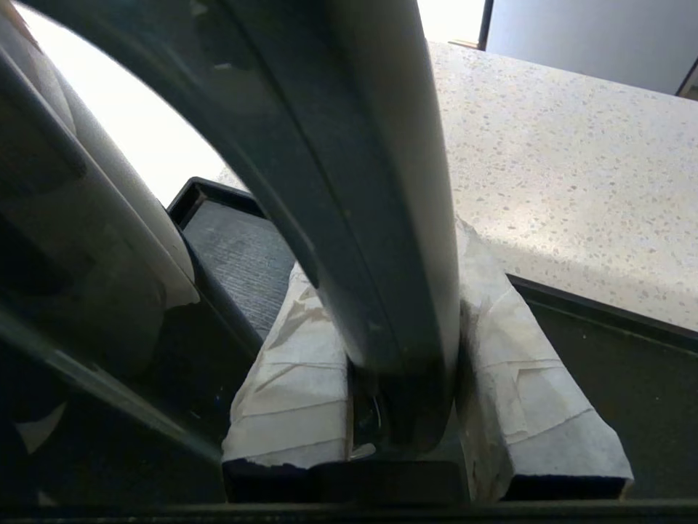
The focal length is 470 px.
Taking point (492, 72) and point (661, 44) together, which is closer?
point (492, 72)

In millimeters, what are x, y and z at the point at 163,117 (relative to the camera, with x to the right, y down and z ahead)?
(-143, -112, 364)

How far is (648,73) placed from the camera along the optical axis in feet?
4.373

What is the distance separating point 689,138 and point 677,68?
1.288 metres

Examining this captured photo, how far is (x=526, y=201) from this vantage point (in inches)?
11.28

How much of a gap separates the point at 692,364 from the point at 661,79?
144.3 centimetres

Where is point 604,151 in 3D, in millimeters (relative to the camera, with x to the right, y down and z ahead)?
(167, -73, 302)

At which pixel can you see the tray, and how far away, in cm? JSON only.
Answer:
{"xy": [688, 408], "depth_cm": 20.9}

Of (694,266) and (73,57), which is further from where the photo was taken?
(73,57)

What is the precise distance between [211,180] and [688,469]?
29.5 cm

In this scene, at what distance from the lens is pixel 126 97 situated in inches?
14.99

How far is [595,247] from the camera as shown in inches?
10.42

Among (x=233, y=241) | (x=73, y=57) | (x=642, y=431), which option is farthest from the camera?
(x=73, y=57)

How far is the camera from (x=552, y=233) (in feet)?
0.893

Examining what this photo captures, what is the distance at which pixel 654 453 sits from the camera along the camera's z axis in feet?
0.662

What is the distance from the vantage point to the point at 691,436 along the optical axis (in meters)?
0.204

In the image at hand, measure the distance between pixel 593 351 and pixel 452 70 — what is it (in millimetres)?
237

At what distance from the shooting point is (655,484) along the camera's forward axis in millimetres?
196
